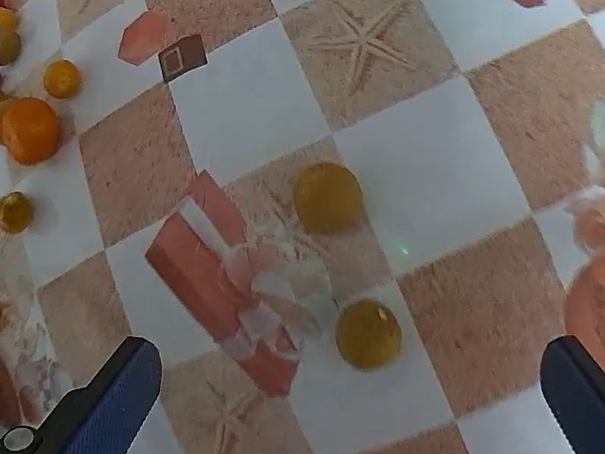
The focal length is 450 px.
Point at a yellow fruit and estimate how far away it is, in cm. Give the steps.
Location: (368, 334)
Endpoints: (354, 303), (381, 367)
Span in pixels = sqrt((381 - 354)**2 + (367 - 303)**2) = 69 px
True span ~ 2.6 cm
Distance = focal length * true span / span in pixels = 450 * 2.6 / 69 = 17.0 cm
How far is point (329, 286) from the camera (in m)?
0.186
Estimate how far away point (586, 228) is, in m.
0.166
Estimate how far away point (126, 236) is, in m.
0.204
